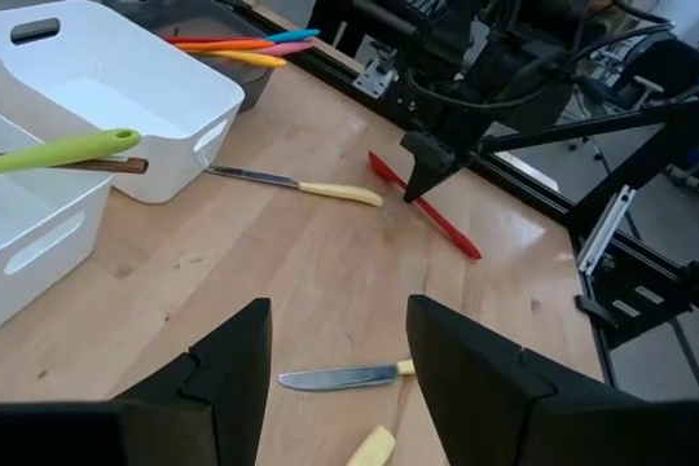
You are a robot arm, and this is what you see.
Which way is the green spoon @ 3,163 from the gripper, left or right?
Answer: The answer is left.
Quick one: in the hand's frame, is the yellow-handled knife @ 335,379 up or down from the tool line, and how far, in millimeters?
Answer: Move 156 mm down.
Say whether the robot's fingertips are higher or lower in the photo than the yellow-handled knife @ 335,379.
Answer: In the photo, the robot's fingertips appear higher than the yellow-handled knife @ 335,379.
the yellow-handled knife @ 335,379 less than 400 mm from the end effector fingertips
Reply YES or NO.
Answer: YES
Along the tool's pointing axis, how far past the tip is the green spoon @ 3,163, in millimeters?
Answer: 163 mm more.
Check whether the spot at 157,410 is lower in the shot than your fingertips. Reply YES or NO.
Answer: YES.
